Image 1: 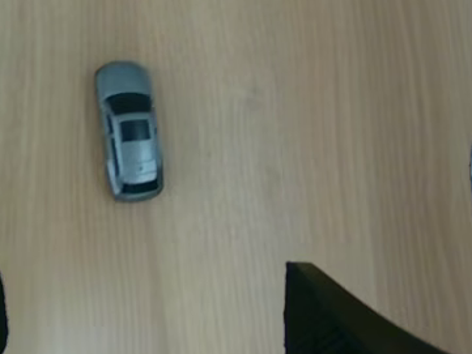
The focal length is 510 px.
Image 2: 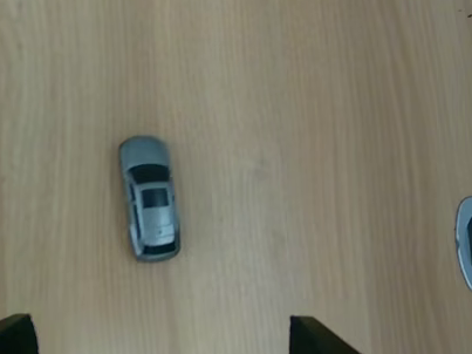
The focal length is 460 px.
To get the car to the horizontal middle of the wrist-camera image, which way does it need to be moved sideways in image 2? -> right
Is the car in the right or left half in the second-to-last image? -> left
